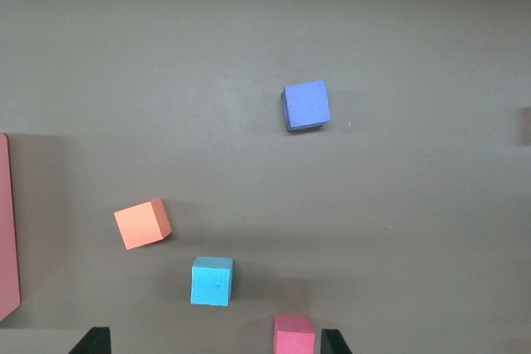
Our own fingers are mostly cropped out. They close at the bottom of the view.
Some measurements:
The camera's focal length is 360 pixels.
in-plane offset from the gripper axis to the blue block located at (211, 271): 33 mm to the left, then 74 mm down
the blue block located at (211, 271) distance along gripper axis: 368 mm
